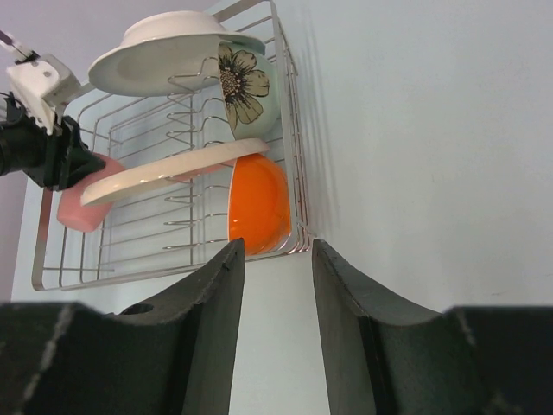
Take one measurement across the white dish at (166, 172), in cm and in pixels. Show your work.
Real size ≈ 17.3 cm
Edges: (81, 197), (264, 142)
Size in pixels = √((264 - 81)² + (197 - 142)²) = 191 px
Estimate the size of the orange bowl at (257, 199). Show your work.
Real size ≈ 9.4 cm
Edges: (259, 155), (259, 253)
Size in pixels = 253 - 155 = 98 px
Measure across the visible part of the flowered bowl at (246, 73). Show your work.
Real size ≈ 6.0 cm
Edges: (222, 91), (277, 86)
Size in pixels = √((277 - 222)² + (91 - 86)²) = 55 px
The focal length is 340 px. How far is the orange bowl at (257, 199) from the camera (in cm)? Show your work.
Distance from the camera = focal length · real size / size in pixels = 340 · 9.4 / 98 = 32.6 cm
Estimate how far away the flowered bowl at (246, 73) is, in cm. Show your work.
Distance from the camera = focal length · real size / size in pixels = 340 · 6.0 / 55 = 37.1 cm
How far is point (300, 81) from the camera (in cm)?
45.7
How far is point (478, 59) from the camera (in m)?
0.36
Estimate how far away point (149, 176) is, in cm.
27.1
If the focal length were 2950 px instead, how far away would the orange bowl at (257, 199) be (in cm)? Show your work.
Distance from the camera = focal length · real size / size in pixels = 2950 · 9.4 / 98 = 283.0 cm
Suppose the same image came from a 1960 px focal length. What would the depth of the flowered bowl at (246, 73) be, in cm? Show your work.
Distance from the camera = focal length · real size / size in pixels = 1960 · 6.0 / 55 = 213.8 cm
